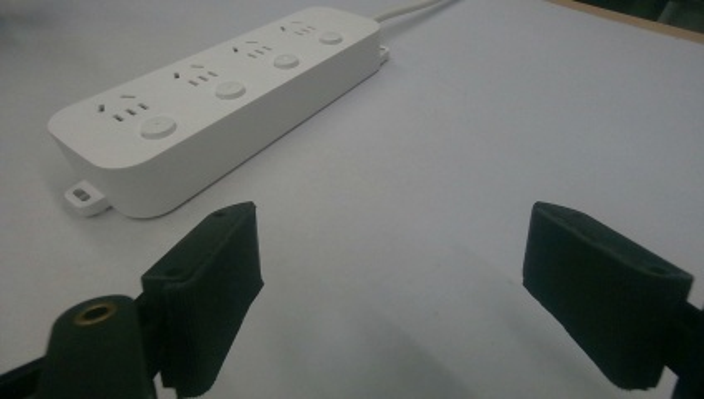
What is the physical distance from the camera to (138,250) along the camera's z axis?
155 mm

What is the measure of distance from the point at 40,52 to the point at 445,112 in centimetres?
31.4

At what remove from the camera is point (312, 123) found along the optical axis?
0.22 meters

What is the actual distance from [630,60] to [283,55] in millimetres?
281

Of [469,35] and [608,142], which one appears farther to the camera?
[469,35]

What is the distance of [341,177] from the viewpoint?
0.625 ft

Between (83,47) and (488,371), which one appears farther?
(83,47)

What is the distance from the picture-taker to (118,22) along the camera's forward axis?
0.33 m

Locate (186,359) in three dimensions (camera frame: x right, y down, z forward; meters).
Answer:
(-0.029, 0.029, 0.064)

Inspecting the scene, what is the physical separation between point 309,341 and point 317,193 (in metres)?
0.07

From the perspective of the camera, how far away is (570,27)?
1.111 feet

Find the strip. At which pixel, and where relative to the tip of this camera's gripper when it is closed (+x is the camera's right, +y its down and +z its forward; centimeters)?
(224, 92), offset (-7.3, -6.1, 7.2)

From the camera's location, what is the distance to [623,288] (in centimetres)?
6.7

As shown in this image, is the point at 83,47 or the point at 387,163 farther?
the point at 83,47

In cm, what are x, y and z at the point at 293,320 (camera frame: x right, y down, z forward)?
(-2.2, 4.5, 13.5)

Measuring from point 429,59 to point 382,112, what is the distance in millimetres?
89

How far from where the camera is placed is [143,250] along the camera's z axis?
15.5 centimetres

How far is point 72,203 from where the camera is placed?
0.16 metres
